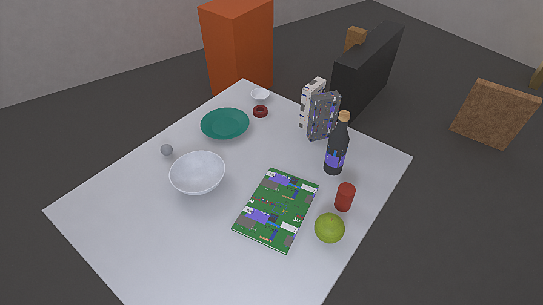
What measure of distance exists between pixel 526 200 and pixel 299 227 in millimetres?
2033

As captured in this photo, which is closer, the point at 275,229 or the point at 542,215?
the point at 275,229

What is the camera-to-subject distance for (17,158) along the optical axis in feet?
7.50

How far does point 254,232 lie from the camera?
82.0 cm

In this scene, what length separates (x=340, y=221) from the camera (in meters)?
0.78

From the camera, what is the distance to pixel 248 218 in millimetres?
848

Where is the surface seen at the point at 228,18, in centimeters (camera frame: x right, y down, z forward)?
(-30.5, -94.5, 213.0)

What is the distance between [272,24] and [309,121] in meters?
1.76

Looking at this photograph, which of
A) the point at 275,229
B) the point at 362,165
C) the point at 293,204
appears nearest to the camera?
the point at 275,229

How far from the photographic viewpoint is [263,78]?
2.77 metres

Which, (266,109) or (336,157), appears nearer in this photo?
(336,157)

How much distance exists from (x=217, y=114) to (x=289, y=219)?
528mm

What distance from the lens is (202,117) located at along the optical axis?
3.827 feet

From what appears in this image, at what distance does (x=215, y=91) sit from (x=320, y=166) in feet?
6.54

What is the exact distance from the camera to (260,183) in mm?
933

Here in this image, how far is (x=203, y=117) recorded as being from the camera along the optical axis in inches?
44.64

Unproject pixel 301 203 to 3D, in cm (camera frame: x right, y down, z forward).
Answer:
(8.8, 14.9, 88.3)

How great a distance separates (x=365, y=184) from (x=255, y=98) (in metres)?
0.55

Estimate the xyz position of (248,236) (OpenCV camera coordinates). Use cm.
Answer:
(-6.3, 23.0, 82.1)

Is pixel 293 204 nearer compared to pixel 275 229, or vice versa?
pixel 275 229

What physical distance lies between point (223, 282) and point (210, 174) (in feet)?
1.13

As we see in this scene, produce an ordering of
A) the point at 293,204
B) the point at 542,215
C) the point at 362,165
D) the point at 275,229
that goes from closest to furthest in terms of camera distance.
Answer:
the point at 275,229 → the point at 293,204 → the point at 362,165 → the point at 542,215

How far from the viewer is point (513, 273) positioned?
5.543ft
